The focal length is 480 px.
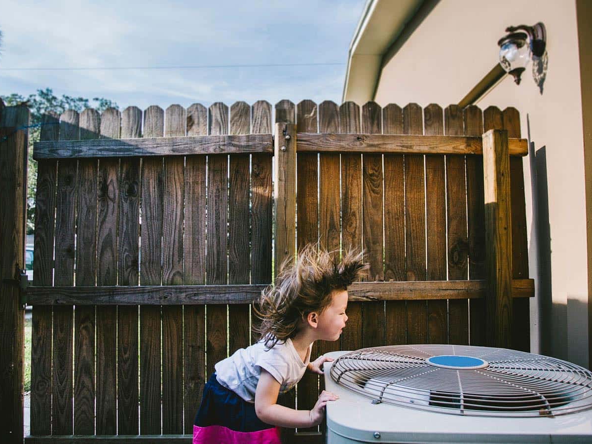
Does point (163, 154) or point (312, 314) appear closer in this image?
point (312, 314)

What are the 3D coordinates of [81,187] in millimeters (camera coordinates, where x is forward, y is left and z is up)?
(2672, 1225, 198)

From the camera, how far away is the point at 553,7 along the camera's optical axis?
8.41ft

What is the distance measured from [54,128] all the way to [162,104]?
0.63 m

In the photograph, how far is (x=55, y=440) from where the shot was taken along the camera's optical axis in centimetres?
256

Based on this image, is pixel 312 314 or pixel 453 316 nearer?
pixel 312 314

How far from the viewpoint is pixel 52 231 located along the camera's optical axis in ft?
8.68

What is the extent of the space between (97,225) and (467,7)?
3.31 m

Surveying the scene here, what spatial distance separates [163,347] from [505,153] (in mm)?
2173

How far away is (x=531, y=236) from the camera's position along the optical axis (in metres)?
2.75

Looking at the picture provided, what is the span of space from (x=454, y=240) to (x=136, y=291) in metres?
1.81

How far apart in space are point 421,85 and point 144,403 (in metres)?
4.13

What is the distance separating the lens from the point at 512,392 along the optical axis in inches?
50.8

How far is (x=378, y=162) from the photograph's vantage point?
2.78 m

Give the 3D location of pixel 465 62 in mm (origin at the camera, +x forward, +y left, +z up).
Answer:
(3929, -1357, 1280)

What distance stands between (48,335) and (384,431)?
85.9 inches

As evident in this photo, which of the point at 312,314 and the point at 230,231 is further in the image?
the point at 230,231

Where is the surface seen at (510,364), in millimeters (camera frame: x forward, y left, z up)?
(1606, -698, -464)

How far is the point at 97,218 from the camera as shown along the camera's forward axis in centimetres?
265

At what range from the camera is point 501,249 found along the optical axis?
265cm

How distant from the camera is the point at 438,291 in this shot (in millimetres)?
2701
